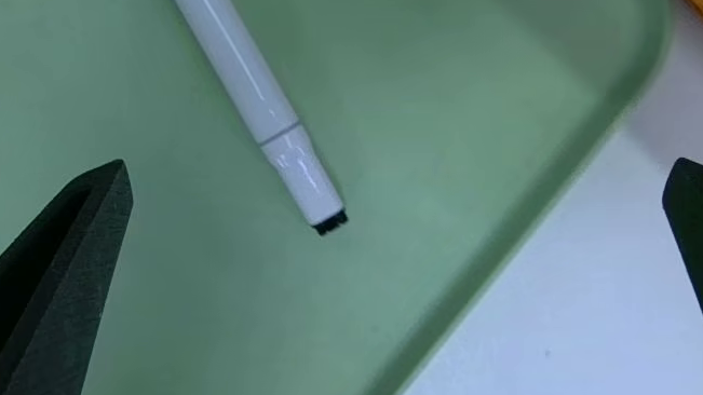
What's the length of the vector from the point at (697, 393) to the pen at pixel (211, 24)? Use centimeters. 22.8cm.
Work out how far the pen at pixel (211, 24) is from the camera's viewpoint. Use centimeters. 22.1cm.
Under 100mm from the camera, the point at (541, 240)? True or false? False.
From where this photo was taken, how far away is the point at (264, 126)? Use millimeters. 227mm.
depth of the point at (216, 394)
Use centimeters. 25.1cm.
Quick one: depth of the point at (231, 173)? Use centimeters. 24.1cm.
